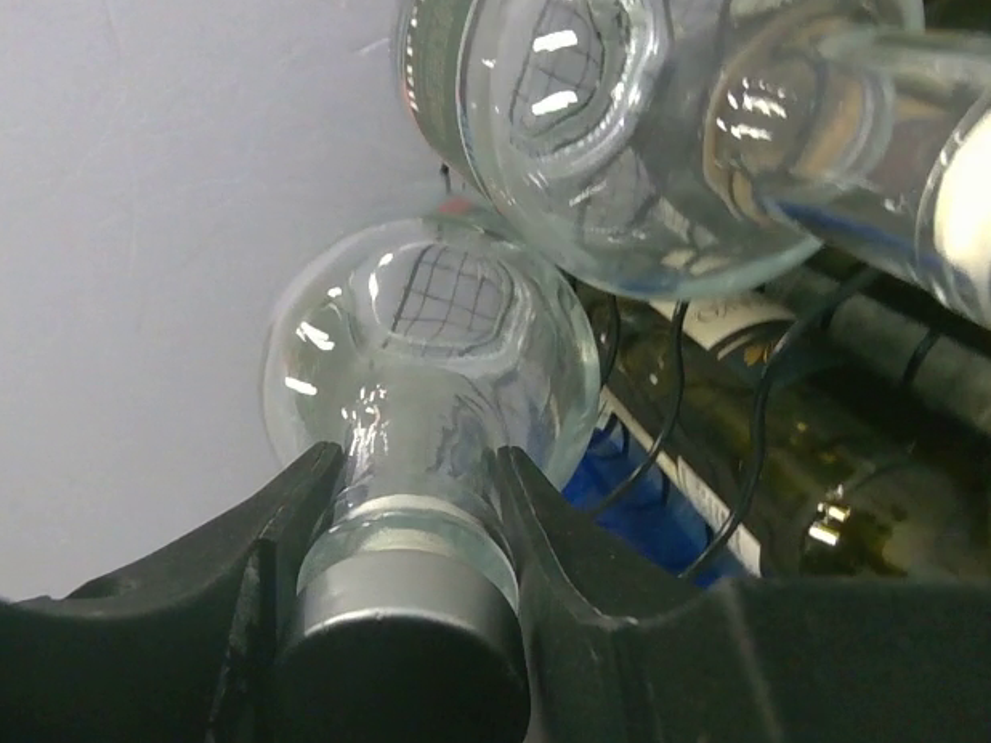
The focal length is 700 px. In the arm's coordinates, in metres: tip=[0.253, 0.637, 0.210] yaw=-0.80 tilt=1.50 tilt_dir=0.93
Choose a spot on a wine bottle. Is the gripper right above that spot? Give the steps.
Wine bottle: pixel (433, 357)
Going straight down, the gripper lands at: (811, 524)
Error right in the picture ~ 0.000 m
Error up in the picture ~ 0.025 m
Picture right, in the arm's axes = (cos(yaw), sin(yaw)) = (cos(-0.80), sin(-0.80)) = (0.697, -0.717)
Picture up, in the arm's axes = (-sin(yaw), cos(yaw)) = (0.717, 0.697)
Move = error right * picture right + error up * picture up = 0.000 * (0.697, -0.717) + 0.025 * (0.717, 0.697) = (0.018, 0.017) m
New position = tip + move = (0.253, 0.637) + (0.018, 0.017) = (0.271, 0.654) m
Distance to move = sqrt(0.018**2 + 0.017**2) = 0.025 m
Lined up (within 0.02 m)? 0.025 >= 0.02, so no
